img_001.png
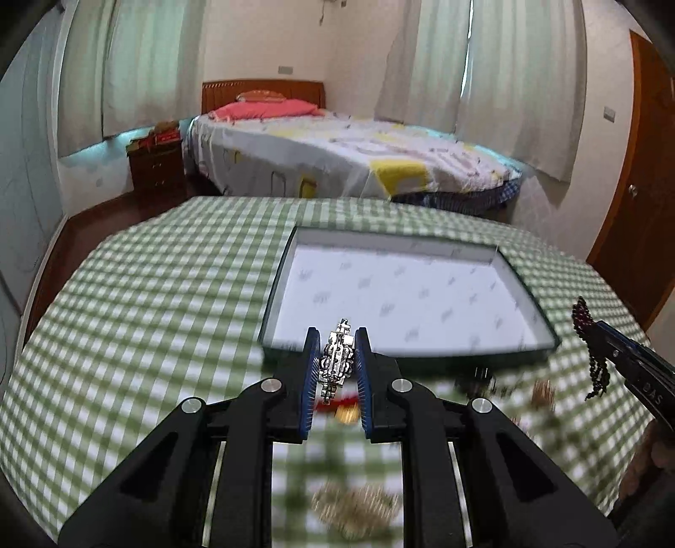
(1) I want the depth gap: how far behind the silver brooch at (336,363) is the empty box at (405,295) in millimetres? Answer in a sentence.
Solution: Along the depth axis, the empty box at (405,295) lies beyond the silver brooch at (336,363) by 186 millimetres.
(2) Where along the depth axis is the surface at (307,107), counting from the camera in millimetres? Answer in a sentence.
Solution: The surface at (307,107) appears at a camera distance of 1961 millimetres.
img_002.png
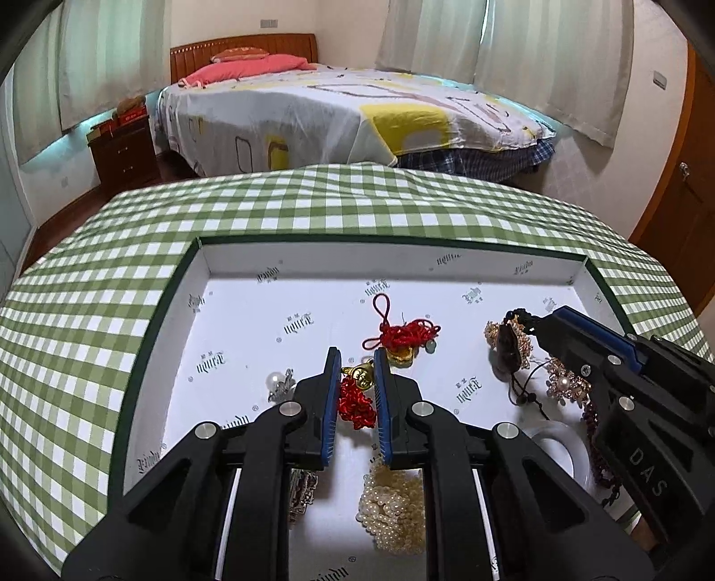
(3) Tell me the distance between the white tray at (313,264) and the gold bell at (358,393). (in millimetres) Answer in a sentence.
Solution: The 3D distance between the white tray at (313,264) and the gold bell at (358,393) comes to 99 millimetres.
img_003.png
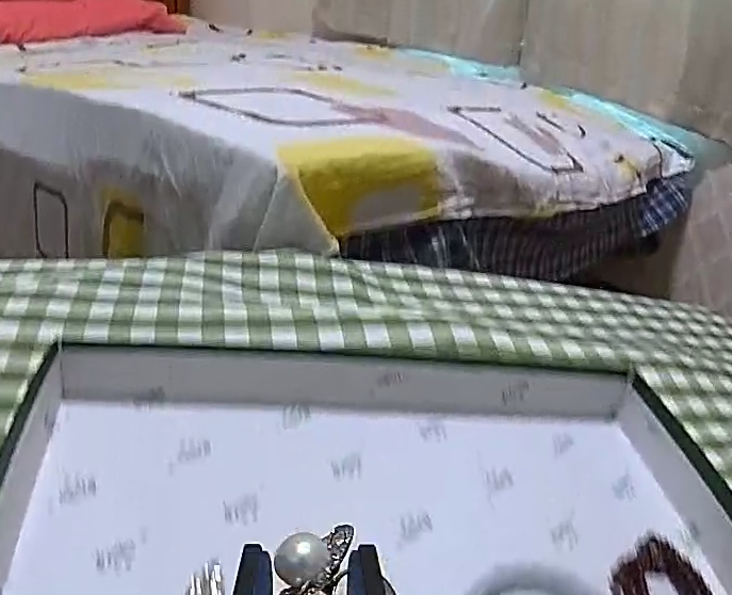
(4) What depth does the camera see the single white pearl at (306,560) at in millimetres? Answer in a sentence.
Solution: The single white pearl at (306,560) lies at roughly 125 millimetres from the camera.
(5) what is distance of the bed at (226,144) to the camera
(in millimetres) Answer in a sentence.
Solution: The bed at (226,144) has a depth from the camera of 598 millimetres.
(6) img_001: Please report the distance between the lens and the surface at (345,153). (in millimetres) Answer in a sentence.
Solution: The photo places the surface at (345,153) at a depth of 643 millimetres.
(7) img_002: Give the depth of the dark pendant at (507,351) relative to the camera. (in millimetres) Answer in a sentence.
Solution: The dark pendant at (507,351) appears at a camera distance of 147 millimetres.
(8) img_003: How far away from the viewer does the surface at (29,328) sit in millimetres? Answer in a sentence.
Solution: The distance between the lens and the surface at (29,328) is 369 millimetres.
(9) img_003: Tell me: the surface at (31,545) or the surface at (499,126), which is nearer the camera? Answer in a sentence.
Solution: Out of the surface at (31,545) and the surface at (499,126), closest to the camera is the surface at (31,545).
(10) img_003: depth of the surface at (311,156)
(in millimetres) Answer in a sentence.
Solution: Along the camera's viewing axis, the surface at (311,156) is 599 millimetres out.
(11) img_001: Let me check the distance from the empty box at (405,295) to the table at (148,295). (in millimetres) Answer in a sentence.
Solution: The real-world distance between the empty box at (405,295) and the table at (148,295) is approximately 331 millimetres.
